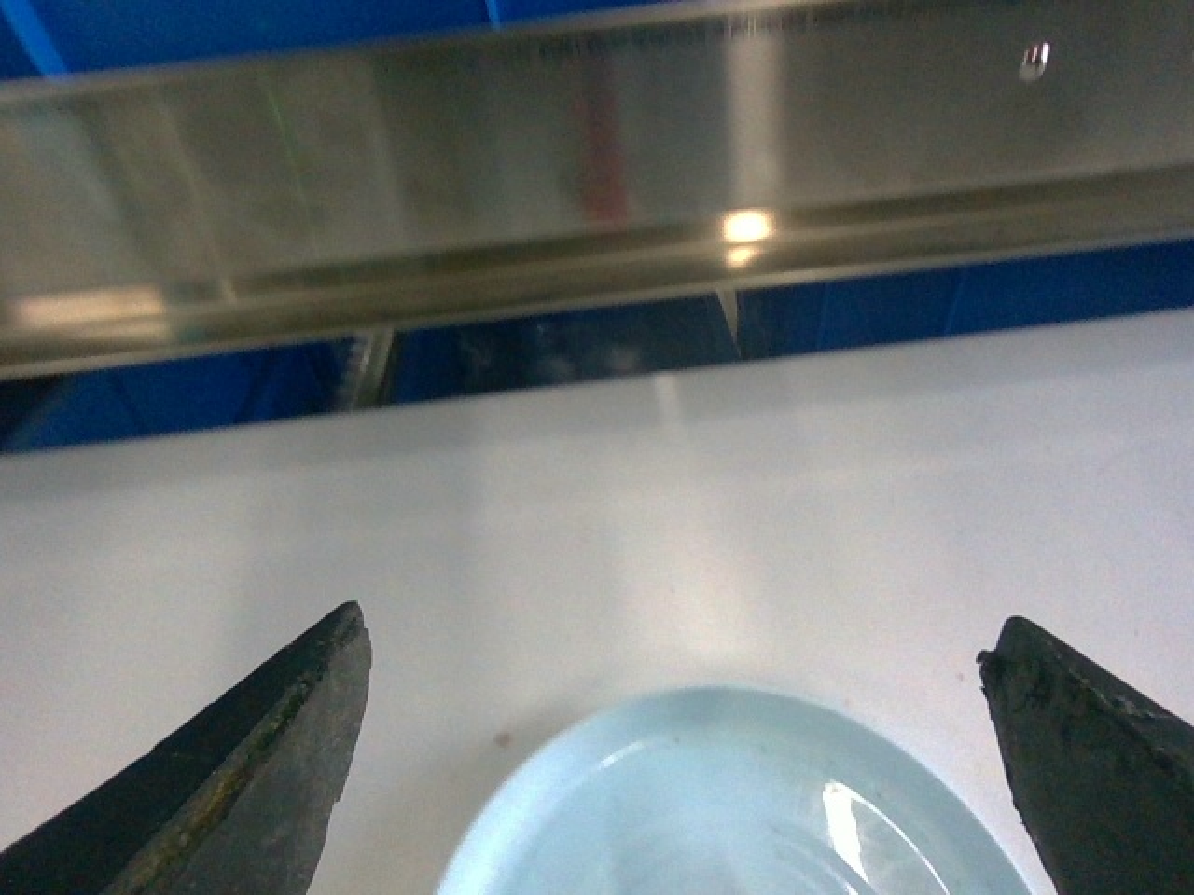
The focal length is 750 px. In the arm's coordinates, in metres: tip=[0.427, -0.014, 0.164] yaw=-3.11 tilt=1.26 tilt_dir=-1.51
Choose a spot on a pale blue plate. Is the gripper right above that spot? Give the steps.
Pale blue plate: pixel (747, 800)
Spot straight below the gripper: below the image
Error right in the image ≈ 0.022 m
Error up in the image ≈ 0.031 m
Image right, in the arm's axes = (cos(yaw), sin(yaw)) = (cos(-3.11), sin(-3.11)) = (-1.000, -0.032)
Image up, in the arm's axes = (-sin(yaw), cos(yaw)) = (0.032, -1.000)
Move = error right × image right + error up × image up = 0.022 × (-1.000, -0.032) + 0.031 × (0.032, -1.000) = (-0.021, -0.032) m
Target = tip + move = (0.427, -0.014) + (-0.021, -0.032) = (0.406, -0.046) m
Distance to move = √((-0.021)² + (-0.032)²) = 0.038 m
Lined up (within 0.02 m)? 0.038 ≥ 0.02, so no
